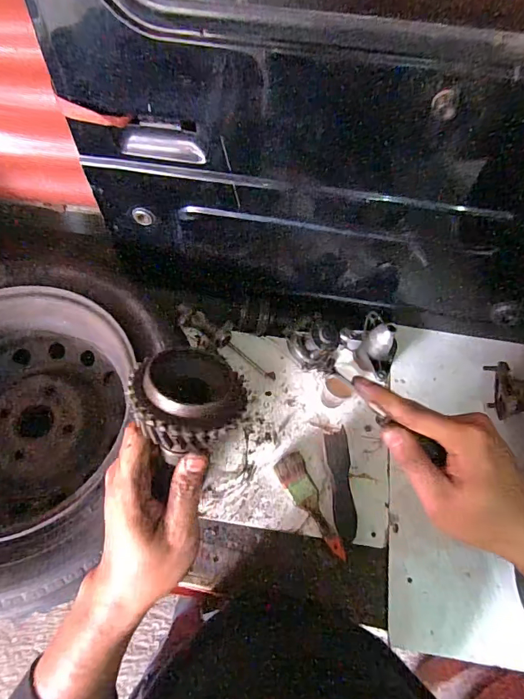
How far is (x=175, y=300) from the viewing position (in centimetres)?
80.3

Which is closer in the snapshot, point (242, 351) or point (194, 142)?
point (194, 142)

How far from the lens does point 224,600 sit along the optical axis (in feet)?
2.242

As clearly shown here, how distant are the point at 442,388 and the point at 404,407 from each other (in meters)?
0.602

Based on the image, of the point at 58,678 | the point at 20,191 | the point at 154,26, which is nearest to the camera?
the point at 58,678

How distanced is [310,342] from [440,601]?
468mm

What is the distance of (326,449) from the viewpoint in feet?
2.530

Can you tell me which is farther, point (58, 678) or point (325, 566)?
point (325, 566)

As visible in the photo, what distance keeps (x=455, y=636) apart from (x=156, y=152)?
0.828 m

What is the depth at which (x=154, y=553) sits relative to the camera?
0.278 m

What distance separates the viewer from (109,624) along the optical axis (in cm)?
28.3

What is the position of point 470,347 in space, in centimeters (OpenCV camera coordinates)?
(39.2, -0.2, 84.5)

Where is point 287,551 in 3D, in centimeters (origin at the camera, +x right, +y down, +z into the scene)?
(4.1, 33.0, 71.5)

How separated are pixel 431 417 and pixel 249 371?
54.9 centimetres

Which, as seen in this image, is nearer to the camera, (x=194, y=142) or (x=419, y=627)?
(x=194, y=142)

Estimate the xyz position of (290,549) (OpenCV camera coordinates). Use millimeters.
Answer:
(46, 327, 716)

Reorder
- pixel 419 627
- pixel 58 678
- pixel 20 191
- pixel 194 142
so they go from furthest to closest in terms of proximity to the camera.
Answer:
pixel 20 191
pixel 419 627
pixel 194 142
pixel 58 678

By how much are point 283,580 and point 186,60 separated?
74.1 centimetres

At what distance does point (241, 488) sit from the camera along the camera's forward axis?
0.749m

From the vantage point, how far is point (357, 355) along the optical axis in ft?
2.801

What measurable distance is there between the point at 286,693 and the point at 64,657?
1.614 feet

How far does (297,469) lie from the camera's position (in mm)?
759

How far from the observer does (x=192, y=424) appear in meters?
0.238
